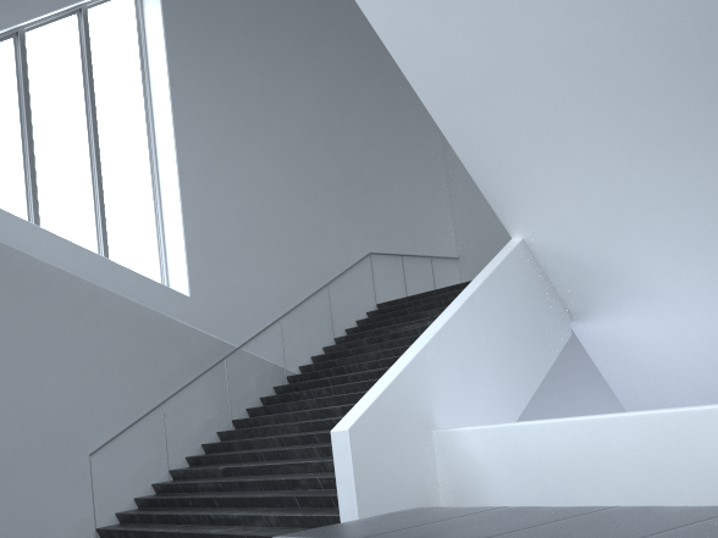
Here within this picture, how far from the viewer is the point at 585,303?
1711 cm

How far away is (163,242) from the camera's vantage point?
19316mm

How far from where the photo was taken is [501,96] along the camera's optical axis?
13393 millimetres

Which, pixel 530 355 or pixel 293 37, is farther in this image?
pixel 293 37

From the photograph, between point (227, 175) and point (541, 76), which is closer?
point (541, 76)

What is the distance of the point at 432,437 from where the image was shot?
42.1ft

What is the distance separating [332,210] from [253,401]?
468 cm

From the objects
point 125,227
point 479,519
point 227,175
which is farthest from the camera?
point 227,175

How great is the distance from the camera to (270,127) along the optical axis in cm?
2128

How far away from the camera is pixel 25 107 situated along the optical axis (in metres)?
17.6

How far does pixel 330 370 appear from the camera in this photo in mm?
19208

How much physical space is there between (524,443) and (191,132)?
10294mm

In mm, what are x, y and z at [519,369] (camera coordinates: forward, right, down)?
(15496, 2314, 1442)

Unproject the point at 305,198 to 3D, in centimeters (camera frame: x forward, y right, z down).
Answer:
(2174, -105, -142)

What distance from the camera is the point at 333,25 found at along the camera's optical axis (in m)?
23.5

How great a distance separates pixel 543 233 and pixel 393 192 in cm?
855

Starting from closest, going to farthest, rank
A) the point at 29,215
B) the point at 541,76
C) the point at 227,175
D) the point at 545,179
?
the point at 541,76
the point at 545,179
the point at 29,215
the point at 227,175

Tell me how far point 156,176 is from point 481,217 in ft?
27.8

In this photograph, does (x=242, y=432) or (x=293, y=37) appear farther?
(x=293, y=37)

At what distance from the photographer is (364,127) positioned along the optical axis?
2367 centimetres

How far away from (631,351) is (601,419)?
7350mm

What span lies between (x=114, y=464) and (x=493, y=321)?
21.2ft

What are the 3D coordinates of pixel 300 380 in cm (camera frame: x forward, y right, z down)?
(2007, -106, 204)
